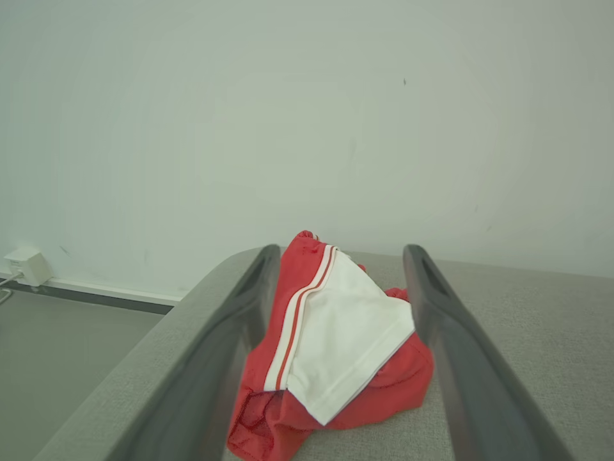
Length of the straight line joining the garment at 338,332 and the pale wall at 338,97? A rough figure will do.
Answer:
397 millimetres
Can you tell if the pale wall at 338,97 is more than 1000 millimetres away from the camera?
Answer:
no
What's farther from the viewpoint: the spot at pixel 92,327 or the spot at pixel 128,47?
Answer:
the spot at pixel 92,327
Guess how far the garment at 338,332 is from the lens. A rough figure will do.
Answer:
264 millimetres
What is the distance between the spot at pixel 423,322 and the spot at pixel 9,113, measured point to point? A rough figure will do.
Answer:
970 millimetres
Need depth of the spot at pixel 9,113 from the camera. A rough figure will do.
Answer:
712 millimetres
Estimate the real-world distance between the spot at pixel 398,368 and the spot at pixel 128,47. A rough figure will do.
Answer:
673 millimetres
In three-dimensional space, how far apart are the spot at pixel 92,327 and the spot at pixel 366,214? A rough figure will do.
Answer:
813 millimetres
